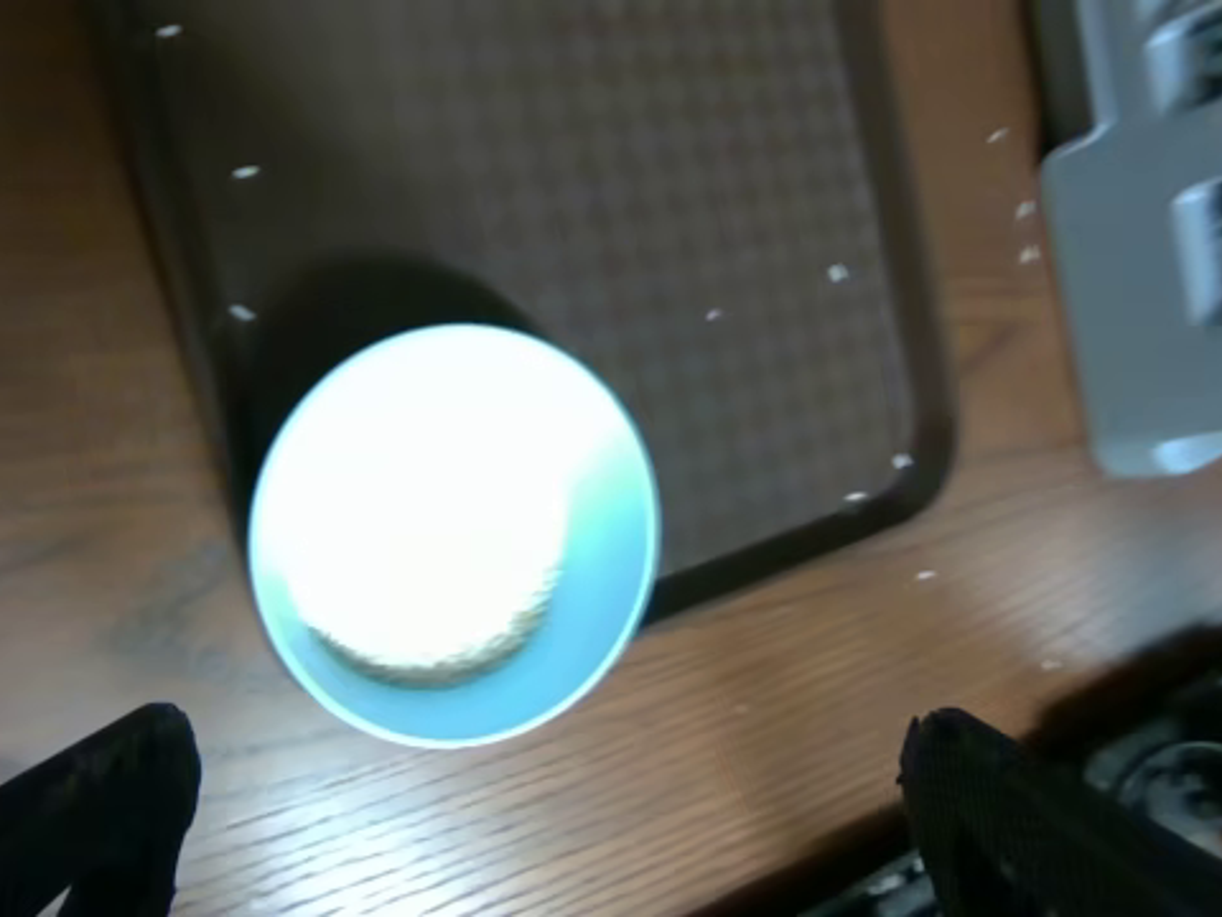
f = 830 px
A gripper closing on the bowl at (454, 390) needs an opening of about 12.0 cm.
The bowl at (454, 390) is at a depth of 25.5 cm.
